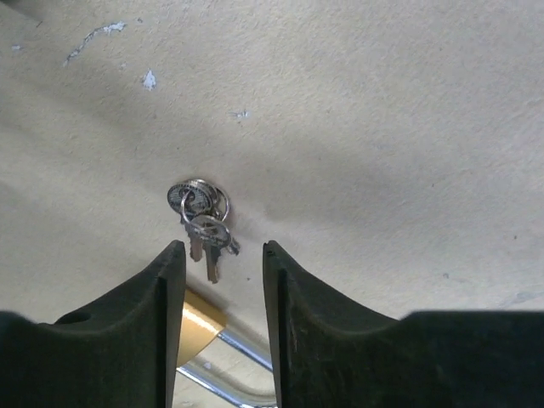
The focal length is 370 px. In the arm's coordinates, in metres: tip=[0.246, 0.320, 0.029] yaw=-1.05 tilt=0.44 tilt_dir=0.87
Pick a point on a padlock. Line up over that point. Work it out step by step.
Padlock: at (204, 323)
Spot straight below the gripper: (230, 223)
Error right in the image ≈ -0.011 m
Error up in the image ≈ -0.052 m
Image right, in the arm's axes = (cos(yaw), sin(yaw)) = (cos(-1.05), sin(-1.05)) = (0.498, -0.867)
Image up, in the arm's axes = (-sin(yaw), cos(yaw)) = (0.867, 0.498)
Move = error right × image right + error up × image up = -0.011 × (0.498, -0.867) + (-0.052) × (0.867, 0.498) = (-0.051, -0.016) m
Goal = tip + move = (0.246, 0.320) + (-0.051, -0.016) = (0.195, 0.304) m
Length of the move = √((-0.051)² + (-0.016)²) = 0.053 m
Already lined up (within 0.02 m)? 0.053 ≥ 0.02, so no
